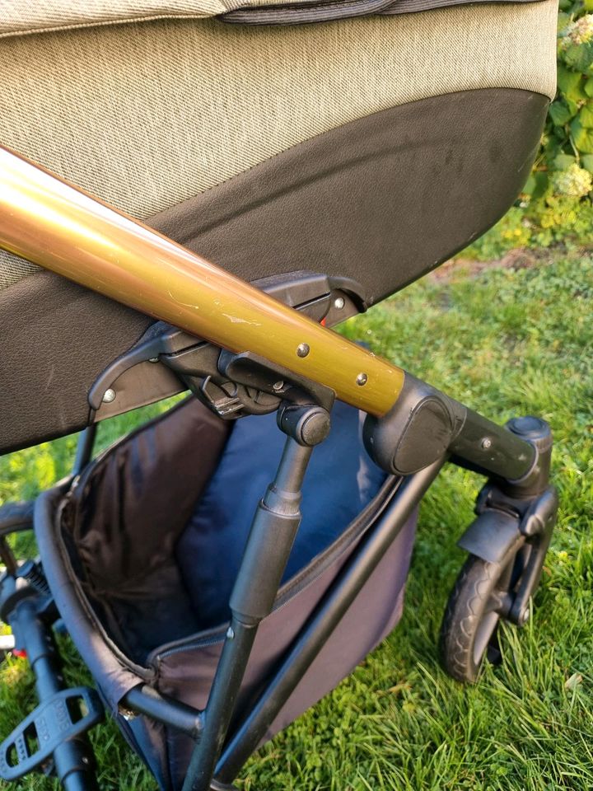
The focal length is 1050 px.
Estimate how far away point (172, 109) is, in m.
0.795
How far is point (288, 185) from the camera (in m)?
0.856
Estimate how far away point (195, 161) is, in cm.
81.4
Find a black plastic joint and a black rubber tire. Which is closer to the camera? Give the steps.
Black plastic joint: at (413, 429), depth: about 100.0 cm
Black rubber tire: at (470, 620), depth: about 116.1 cm
Compare the depths: 100.0 < 116.1
Closer: black plastic joint
